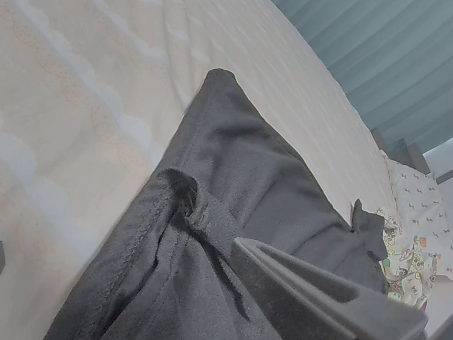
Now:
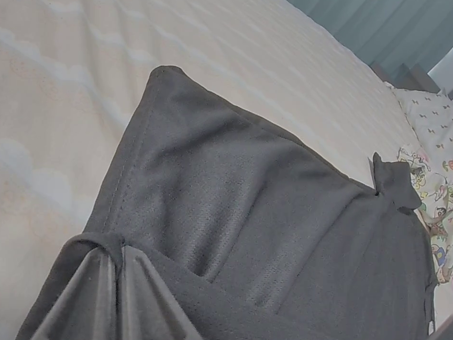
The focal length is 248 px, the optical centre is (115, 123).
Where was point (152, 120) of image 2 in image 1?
[211, 105]
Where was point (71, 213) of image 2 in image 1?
[148, 153]
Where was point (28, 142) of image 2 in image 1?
[120, 92]
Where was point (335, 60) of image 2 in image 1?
[341, 115]
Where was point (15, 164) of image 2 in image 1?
[110, 105]
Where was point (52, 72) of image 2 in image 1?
[138, 45]
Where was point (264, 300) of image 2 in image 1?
hidden
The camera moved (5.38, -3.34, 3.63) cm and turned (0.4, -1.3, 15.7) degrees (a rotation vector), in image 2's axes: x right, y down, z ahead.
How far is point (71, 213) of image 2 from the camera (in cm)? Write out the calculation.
Match in image 1: (148, 153)
Lens distortion: small
Without the rotation = (148, 153) rotated by (-0.4, 1.3, -15.7) degrees = (161, 144)
Parallax in x = 161 - 71 = 90 px
Pixels from centre = 161 - 115 = 46 px
Depth = (focal length * move right - pixels from centre * move ahead) / parallax = (248 * 5.38 - 46 * 3.63) / 90 = (1334.24 - 166.98) / 90 = 1167.26 / 90 = 13.0 cm
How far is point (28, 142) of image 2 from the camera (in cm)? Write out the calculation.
Match in image 1: (120, 92)
Lens distortion: small
Without the rotation = (120, 92) rotated by (-0.4, 1.3, -15.7) degrees = (117, 93)
Parallax in x = 117 - 28 = 89 px
Pixels from centre = 117 - 115 = 2 px
Depth = (focal length * move right - pixels from centre * move ahead) / parallax = (248 * 5.38 - 2 * 3.63) / 89 = (1334.24 - 7.26) / 89 = 1326.98 / 89 = 14.9 cm
